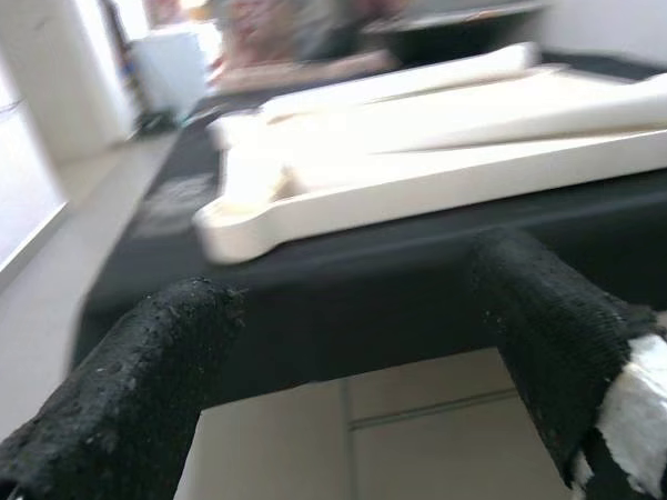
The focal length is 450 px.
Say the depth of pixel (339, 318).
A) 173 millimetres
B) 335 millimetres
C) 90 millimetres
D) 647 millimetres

B

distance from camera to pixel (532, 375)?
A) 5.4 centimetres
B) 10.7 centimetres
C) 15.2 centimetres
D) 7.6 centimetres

D

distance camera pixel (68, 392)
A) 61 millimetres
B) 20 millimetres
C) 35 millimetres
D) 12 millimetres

A

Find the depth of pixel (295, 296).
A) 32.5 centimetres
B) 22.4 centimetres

A

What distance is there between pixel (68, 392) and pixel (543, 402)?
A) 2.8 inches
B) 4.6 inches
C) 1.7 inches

A

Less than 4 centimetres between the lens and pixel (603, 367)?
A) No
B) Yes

A

